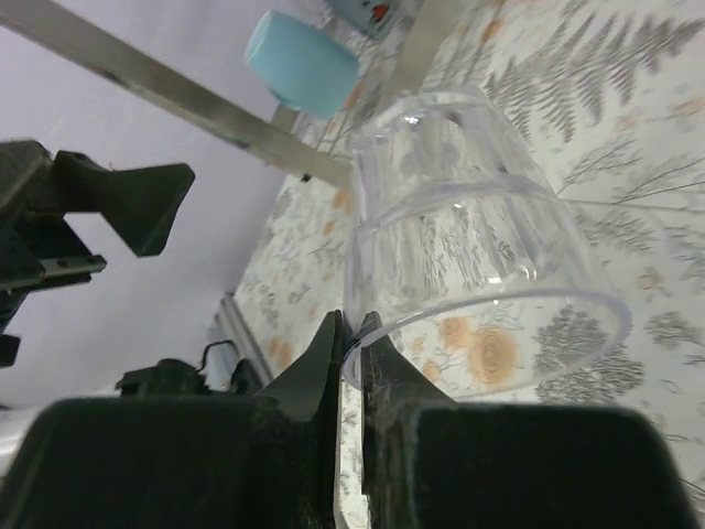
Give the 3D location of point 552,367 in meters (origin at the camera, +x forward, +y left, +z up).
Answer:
(0.241, -0.110, -0.055)

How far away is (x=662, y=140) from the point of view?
0.23 m

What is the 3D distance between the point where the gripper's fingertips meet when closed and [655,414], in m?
0.15

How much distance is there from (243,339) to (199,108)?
0.39m

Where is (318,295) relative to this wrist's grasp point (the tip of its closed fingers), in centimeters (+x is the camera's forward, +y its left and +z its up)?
(34.1, 4.2, -1.1)

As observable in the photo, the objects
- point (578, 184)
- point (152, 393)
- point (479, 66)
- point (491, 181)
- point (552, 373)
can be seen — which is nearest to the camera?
point (491, 181)

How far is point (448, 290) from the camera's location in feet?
0.33

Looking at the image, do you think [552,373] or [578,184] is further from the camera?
[578,184]

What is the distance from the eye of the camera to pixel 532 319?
262 mm

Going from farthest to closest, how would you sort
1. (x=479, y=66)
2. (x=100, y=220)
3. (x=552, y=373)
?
(x=100, y=220) > (x=479, y=66) > (x=552, y=373)

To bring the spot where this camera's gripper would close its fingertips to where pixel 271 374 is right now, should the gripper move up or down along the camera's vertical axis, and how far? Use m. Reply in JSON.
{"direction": "down", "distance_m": 0.109}

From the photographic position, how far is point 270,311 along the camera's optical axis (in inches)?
23.04

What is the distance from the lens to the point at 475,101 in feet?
0.48

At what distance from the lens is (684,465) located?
0.604 feet

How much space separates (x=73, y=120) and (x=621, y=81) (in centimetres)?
64.6

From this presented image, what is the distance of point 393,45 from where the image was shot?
52.2 centimetres

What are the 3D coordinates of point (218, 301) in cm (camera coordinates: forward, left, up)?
(76.7, 24.5, -5.7)

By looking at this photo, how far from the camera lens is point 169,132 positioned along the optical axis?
0.64 meters

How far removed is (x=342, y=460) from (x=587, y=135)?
0.28 metres

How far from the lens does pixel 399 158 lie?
0.13 metres

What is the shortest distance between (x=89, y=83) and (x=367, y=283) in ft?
2.12

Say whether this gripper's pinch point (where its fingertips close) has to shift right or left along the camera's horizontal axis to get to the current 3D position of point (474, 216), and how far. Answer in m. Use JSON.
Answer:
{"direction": "right", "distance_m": 0.031}

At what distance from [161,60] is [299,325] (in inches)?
16.98

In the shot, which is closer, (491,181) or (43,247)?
(491,181)

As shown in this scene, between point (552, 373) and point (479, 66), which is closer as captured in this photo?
point (552, 373)

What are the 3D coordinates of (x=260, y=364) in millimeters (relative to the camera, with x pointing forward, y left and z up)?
(555, 123, -122)

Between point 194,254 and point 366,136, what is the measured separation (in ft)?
2.08
